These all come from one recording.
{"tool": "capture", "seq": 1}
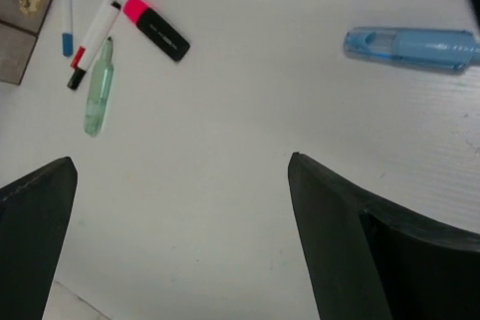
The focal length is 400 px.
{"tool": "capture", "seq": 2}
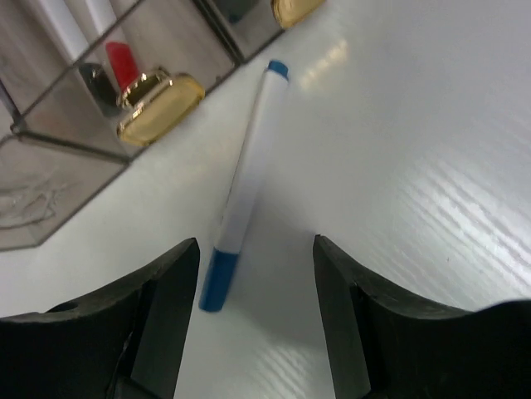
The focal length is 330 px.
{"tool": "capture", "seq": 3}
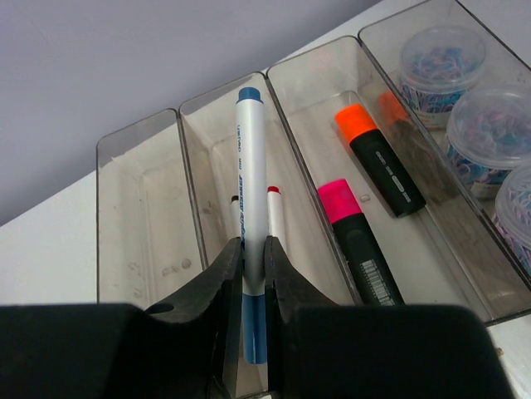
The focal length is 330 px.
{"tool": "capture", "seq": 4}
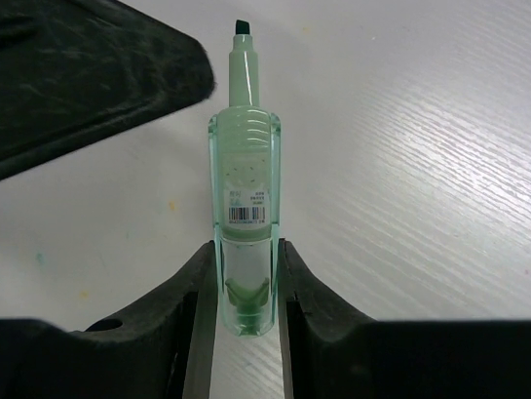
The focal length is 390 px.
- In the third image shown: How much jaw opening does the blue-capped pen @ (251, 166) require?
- Around 0.5 inches, I'd say.
